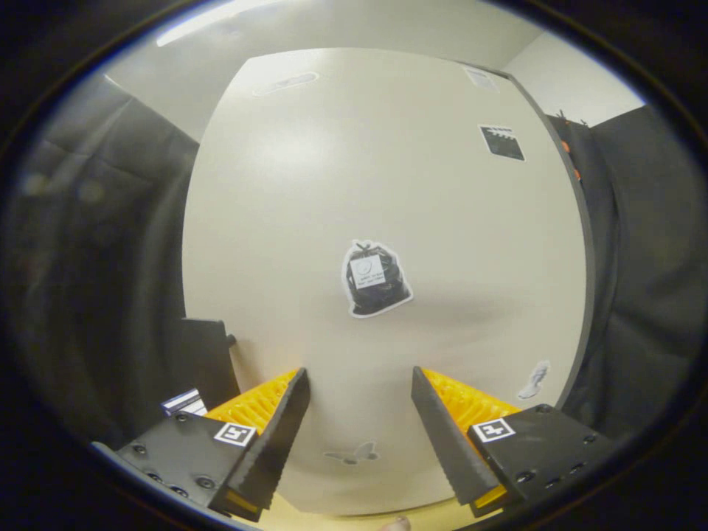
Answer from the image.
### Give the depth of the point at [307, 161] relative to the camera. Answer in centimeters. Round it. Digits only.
16

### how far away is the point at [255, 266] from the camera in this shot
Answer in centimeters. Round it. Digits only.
15

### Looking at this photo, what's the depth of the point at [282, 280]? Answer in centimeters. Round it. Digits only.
15

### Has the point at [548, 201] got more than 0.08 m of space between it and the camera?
Yes.

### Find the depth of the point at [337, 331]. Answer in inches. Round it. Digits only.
6

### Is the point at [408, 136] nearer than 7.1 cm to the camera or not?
No.

